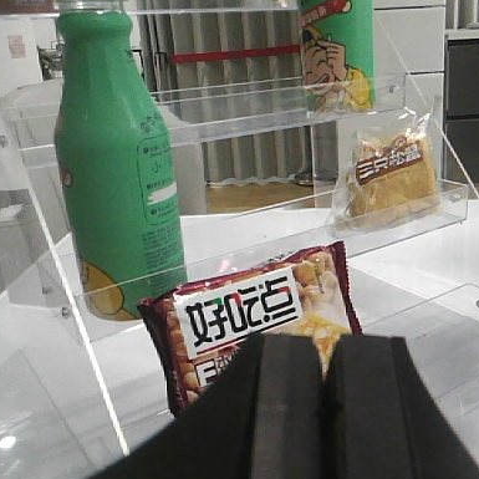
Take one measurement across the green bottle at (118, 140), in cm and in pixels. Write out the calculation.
Actual span ≈ 6.5 cm
Opposite edges: (55, 148), (169, 134)
Span in pixels = √((169 - 55)² + (148 - 134)²) = 115 px
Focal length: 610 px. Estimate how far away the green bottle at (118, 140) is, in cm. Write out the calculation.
Depth = focal length · actual span / span in pixels = 610 · 6.5 / 115 = 34.5 cm
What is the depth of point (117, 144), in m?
0.35
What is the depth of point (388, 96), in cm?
56.2
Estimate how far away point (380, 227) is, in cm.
49.5
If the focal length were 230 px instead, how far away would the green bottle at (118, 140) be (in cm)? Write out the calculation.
Depth = focal length · actual span / span in pixels = 230 · 6.5 / 115 = 13.0 cm
